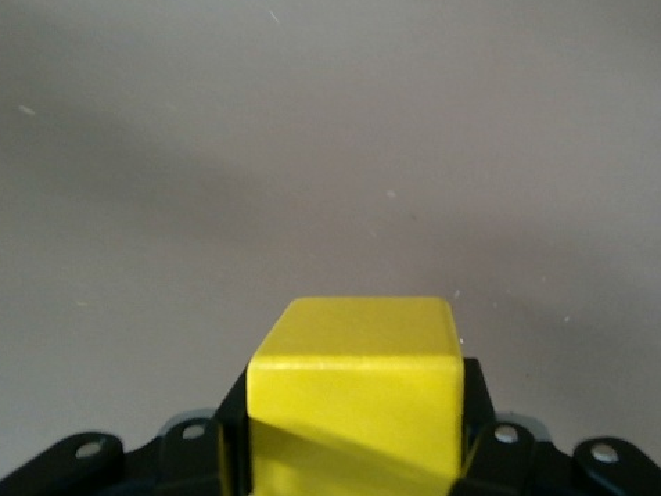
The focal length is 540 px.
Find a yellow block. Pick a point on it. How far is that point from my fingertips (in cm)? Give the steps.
Where the fingertips would meet: at (368, 387), depth ≈ 16.4 cm
Yellow block: at (355, 377), depth ≈ 12.2 cm
Forward = object depth - fingertip depth = 12.2 - 16.4 = -4.2 cm
Right of the fingertips ≈ 0.0 cm
Down from the fingertips ≈ -1.7 cm
Total distance = sqrt(forward^2 + right^2 + down^2) = sqrt((-4.2)^2 + 0.0^2 + (-1.7)^2) = 4.5 cm
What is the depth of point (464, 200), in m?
0.369
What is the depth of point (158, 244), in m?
0.388
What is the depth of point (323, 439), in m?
0.124
